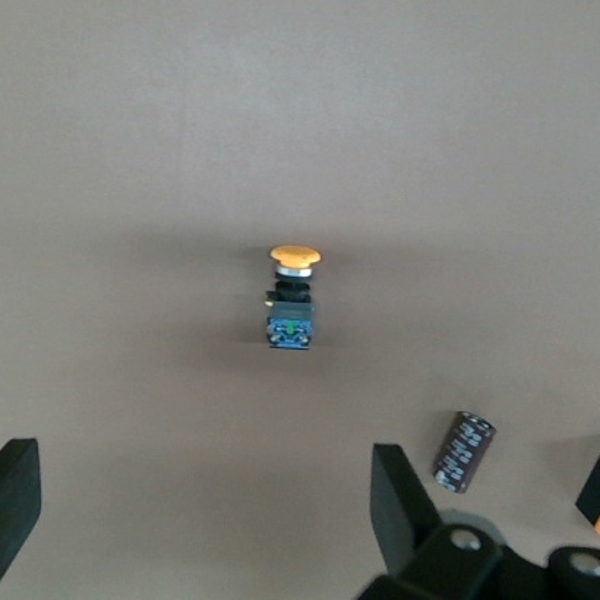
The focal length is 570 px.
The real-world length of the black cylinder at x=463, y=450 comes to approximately 6.6 centimetres.
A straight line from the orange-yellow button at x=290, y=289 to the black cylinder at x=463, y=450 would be 19.8 centimetres long.
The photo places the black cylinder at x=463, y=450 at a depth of 46.7 centimetres.
